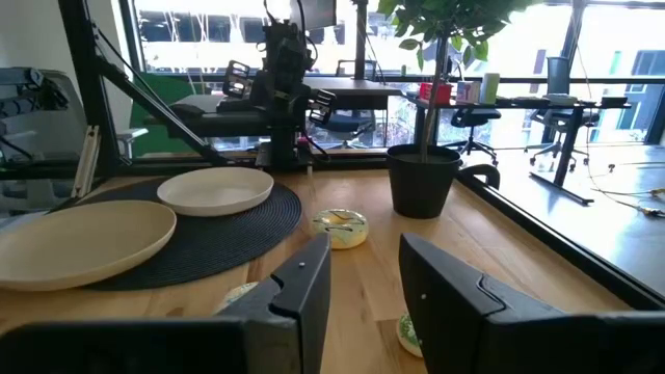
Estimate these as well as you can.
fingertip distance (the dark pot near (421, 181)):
41.9 cm.
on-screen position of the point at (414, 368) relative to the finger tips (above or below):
Below.
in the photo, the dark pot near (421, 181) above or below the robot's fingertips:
Above.
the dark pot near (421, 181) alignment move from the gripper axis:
11.5 cm to the right / 11.3 cm down.
